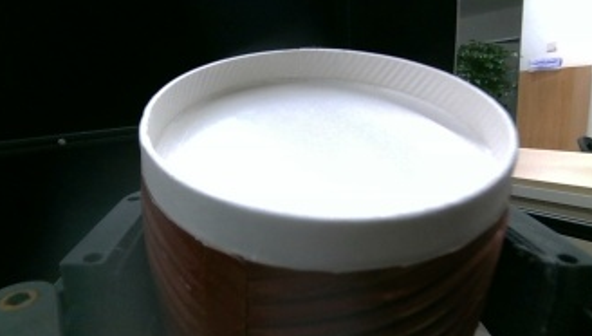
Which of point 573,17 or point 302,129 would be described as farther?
point 573,17

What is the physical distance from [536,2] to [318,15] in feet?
12.403

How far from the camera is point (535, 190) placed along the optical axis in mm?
1348

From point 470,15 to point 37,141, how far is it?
476.5cm

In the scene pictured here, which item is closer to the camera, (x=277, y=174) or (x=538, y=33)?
(x=277, y=174)

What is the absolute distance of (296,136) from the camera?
8.1 cm

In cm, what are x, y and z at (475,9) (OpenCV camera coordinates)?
(200.6, -177.0, 459.3)

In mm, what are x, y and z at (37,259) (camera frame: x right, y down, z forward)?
(-761, 267, 1089)

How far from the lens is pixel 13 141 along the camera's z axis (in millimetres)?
1022

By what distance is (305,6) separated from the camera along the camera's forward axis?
1455 millimetres

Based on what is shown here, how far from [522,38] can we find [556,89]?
81.1 cm

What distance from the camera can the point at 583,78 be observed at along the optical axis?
12.315ft

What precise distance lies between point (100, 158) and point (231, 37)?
1.918 feet

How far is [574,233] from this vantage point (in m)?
0.965

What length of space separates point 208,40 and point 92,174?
562mm

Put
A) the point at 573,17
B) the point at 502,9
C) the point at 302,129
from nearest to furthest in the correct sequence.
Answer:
the point at 302,129 < the point at 573,17 < the point at 502,9

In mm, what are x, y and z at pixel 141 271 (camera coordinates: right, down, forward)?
(-29, 19, 70)

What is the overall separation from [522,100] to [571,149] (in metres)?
0.685

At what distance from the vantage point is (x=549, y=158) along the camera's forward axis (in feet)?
5.577

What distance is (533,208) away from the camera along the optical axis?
53.93 inches

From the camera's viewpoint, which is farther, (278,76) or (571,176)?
(571,176)

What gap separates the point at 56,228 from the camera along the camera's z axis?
1.106 m

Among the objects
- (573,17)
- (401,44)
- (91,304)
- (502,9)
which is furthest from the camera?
(502,9)
